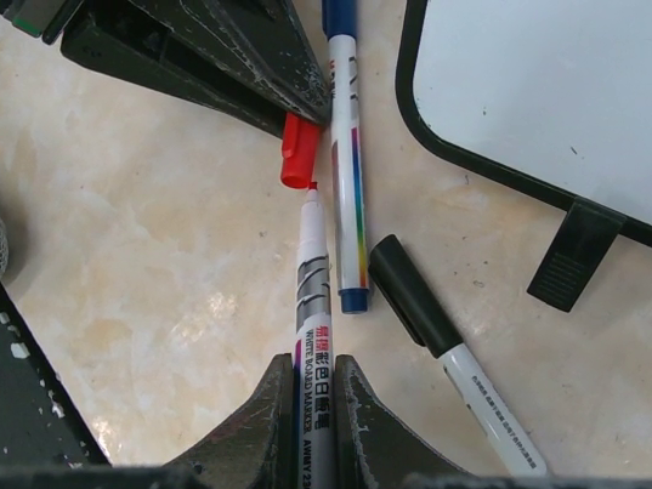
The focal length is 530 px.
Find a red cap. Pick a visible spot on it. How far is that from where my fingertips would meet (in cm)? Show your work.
Where the fingertips would meet: pixel (319, 367), depth ≈ 14.9 cm
Red cap: pixel (302, 132), depth ≈ 18.1 cm
Forward = object depth - fingertip depth = 18.1 - 14.9 = 3.2 cm
Right of the fingertips ≈ -0.7 cm
Down from the fingertips ≈ -7.6 cm
Straight-line distance = √(forward² + right² + down²) = √(3.2² + (-0.7)² + (-7.6)²) = 8.3 cm
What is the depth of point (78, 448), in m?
0.21
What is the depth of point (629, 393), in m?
0.15
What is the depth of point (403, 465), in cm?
7.5
